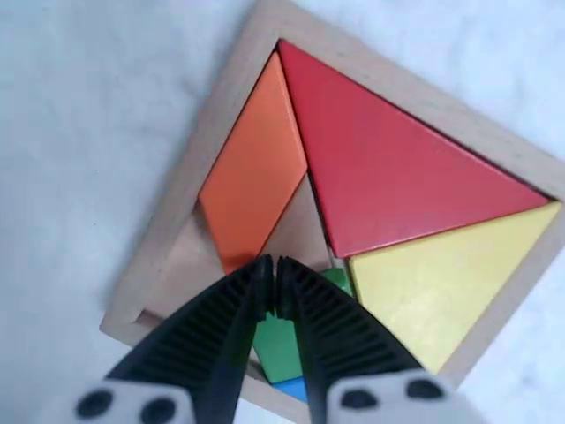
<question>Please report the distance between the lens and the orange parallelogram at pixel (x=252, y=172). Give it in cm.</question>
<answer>11.8 cm</answer>
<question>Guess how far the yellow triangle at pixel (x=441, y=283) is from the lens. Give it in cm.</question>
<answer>12.6 cm</answer>
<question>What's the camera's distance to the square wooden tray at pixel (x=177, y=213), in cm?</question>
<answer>12.3 cm</answer>
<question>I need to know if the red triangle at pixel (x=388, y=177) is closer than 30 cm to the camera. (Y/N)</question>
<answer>Y</answer>
